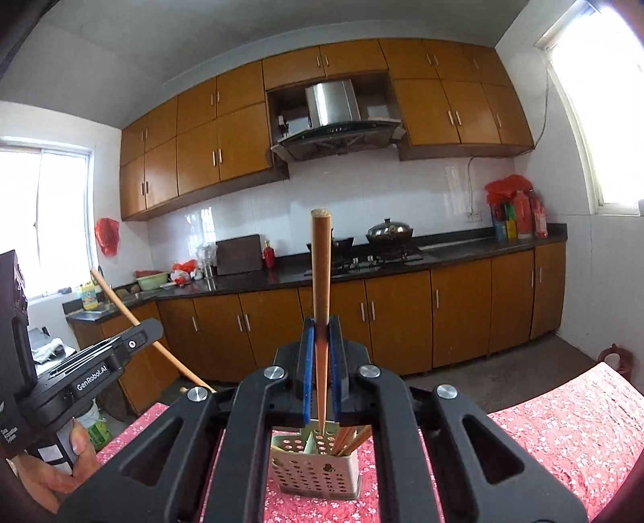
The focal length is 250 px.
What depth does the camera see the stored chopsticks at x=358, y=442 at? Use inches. Approx. 7.8 in
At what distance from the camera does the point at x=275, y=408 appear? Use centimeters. Approx. 6.6 cm
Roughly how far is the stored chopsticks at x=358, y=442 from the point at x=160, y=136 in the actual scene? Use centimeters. Approx. 233.6 cm
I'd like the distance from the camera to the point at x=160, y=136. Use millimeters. Approx. 1592 mm
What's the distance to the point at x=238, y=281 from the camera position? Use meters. Approx. 1.633 m
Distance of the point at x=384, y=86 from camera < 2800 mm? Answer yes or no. Yes
